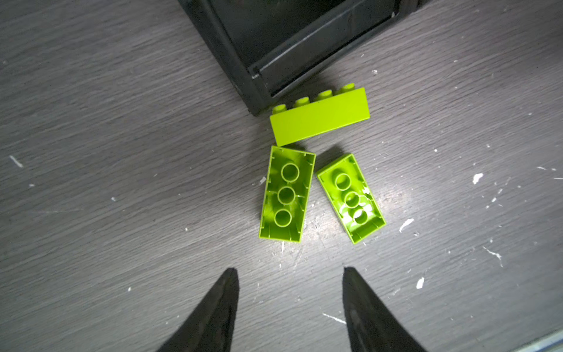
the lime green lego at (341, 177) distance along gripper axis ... 0.08 m
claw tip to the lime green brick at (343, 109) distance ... 0.10 m
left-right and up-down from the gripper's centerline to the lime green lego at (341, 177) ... Right 0.04 m and up 0.01 m
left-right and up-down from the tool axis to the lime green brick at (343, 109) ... Right 0.04 m and up 0.06 m
